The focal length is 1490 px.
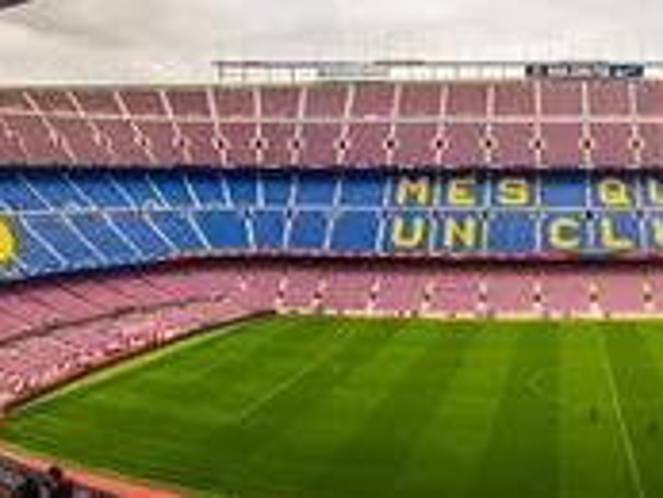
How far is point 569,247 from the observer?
66.6 m

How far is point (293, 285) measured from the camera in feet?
208

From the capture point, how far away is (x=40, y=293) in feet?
183

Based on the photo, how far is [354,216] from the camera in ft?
230

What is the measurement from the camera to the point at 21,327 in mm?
49775

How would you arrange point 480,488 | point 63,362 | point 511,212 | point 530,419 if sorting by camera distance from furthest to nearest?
point 511,212
point 63,362
point 530,419
point 480,488

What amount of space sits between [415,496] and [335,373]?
1571 centimetres

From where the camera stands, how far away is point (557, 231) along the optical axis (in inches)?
2678

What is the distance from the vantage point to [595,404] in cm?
3587

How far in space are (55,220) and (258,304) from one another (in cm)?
969

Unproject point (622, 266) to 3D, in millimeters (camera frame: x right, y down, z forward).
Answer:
(13014, 776, 65651)

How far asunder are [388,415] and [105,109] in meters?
45.4

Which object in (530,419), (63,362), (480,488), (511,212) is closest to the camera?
(480,488)

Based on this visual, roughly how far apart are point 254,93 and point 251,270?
17.6 meters

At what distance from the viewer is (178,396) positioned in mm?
38006

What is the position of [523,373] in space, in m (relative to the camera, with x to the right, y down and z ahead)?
(5.40, 3.52, 41.73)

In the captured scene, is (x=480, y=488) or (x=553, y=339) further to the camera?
(x=553, y=339)

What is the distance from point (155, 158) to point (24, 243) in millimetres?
14715

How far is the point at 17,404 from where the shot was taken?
38.0 m

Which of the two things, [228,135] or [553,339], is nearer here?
[553,339]

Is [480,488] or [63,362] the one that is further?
[63,362]

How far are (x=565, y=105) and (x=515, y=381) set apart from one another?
41.1 meters

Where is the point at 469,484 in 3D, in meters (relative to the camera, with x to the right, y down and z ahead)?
(2.52, 4.31, 27.14)
